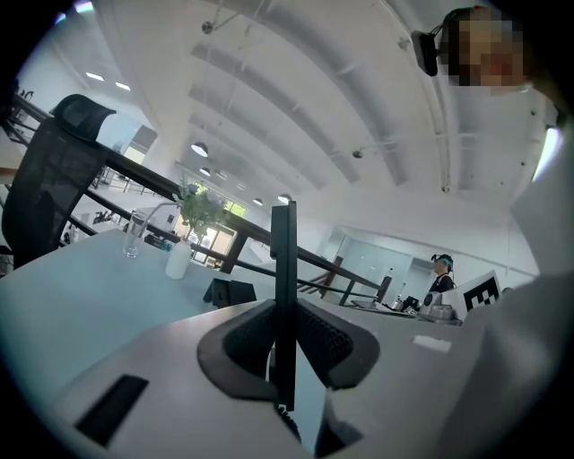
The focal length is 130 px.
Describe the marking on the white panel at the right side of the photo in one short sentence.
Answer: It has a bold, blocky black pattern on a white background.
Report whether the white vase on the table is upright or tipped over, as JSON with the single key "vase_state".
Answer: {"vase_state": "upright"}
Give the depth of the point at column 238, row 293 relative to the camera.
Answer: 0.32m
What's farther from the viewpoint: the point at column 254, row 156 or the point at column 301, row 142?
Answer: The point at column 254, row 156
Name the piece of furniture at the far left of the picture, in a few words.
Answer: a black office chair
